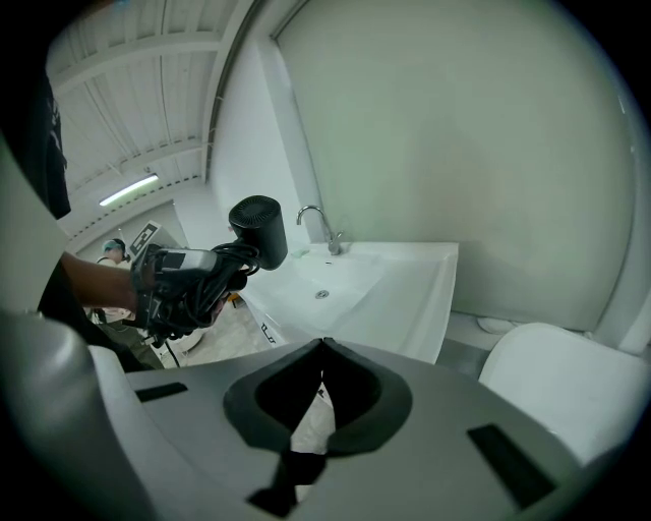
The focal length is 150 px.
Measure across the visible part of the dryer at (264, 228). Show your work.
True size: about 6.0 cm
Edges: (246, 243), (282, 216)
Apparent size = sqrt((282 - 246)^2 + (243 - 216)^2) = 45 px
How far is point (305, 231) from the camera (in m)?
0.909
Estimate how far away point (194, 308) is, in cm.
14.5
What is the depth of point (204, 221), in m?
3.158
